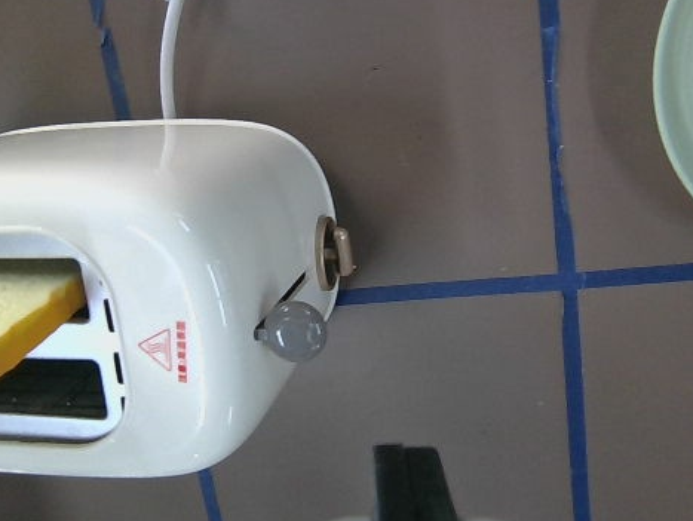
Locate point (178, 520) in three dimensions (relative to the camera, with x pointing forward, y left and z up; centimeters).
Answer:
(49.1, 11.8, -18.2)

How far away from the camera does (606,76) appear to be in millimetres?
350

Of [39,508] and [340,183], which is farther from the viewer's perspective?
[39,508]

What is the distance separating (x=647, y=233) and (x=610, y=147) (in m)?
0.05

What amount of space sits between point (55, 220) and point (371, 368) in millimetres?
229

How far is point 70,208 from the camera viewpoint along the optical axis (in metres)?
0.25

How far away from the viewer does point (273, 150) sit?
343mm

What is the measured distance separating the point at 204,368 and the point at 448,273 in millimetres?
184

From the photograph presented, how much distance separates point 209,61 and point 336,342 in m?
0.18

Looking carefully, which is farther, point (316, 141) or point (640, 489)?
point (640, 489)

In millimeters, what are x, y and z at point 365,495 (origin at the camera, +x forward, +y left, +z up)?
(455, -13, -153)

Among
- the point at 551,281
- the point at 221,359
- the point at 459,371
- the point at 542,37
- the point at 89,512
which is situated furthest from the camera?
the point at 89,512

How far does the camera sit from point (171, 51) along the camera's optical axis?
1.242 ft

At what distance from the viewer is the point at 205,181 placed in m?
0.28

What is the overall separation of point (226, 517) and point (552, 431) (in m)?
0.23

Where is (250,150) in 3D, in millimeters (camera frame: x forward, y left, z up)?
(328, 46, 52)

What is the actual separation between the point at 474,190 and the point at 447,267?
48 mm

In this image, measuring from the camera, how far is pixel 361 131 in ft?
1.26

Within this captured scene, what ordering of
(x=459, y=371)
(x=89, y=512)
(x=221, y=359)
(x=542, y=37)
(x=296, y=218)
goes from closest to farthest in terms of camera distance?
(x=221, y=359), (x=296, y=218), (x=542, y=37), (x=459, y=371), (x=89, y=512)

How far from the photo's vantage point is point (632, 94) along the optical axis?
35.0 cm

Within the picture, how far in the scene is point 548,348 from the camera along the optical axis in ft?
1.31

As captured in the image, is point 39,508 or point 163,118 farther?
point 39,508

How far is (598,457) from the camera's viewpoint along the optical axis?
41.5cm
